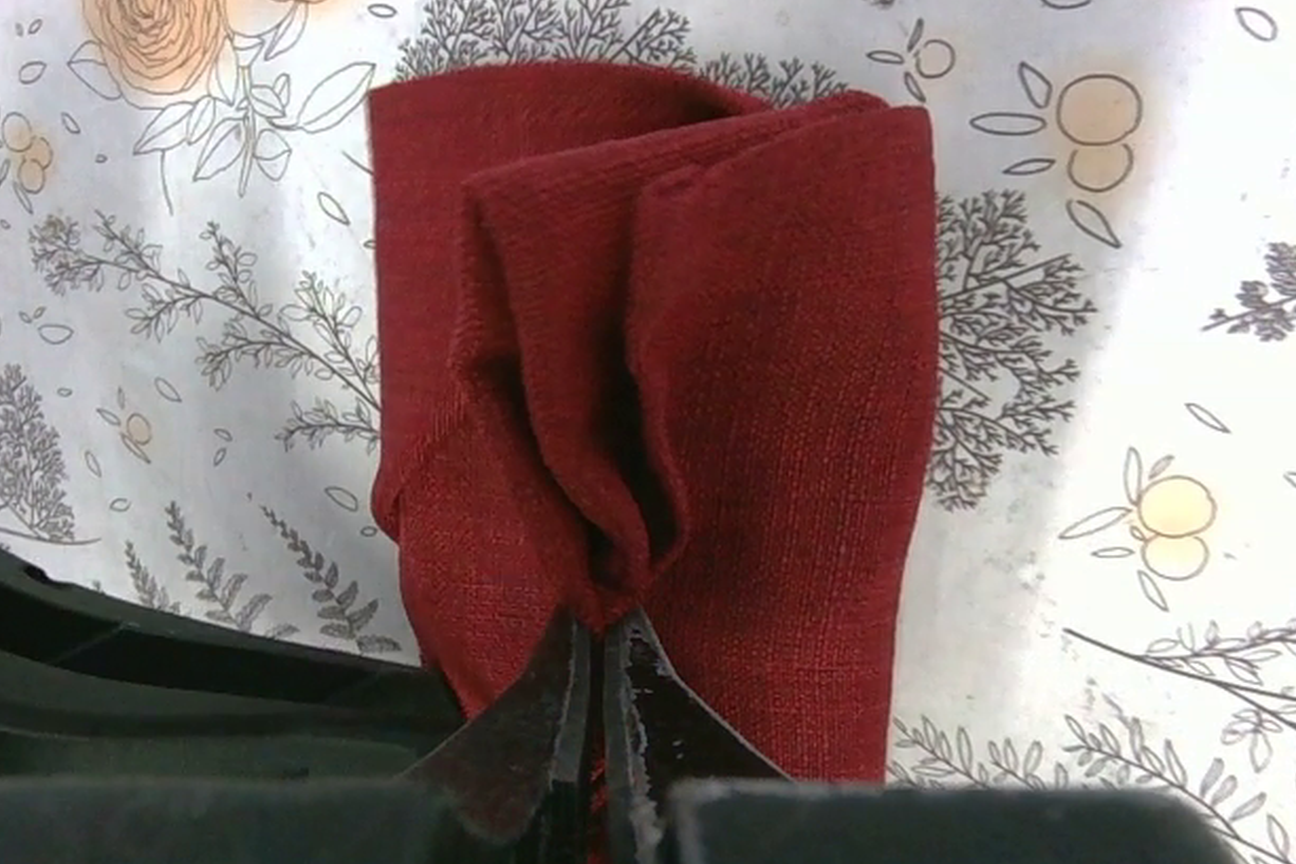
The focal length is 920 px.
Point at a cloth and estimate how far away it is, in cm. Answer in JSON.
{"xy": [660, 301], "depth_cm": 12.6}
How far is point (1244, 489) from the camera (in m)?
0.134
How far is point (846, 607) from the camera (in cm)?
14.5
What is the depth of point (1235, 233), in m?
0.128
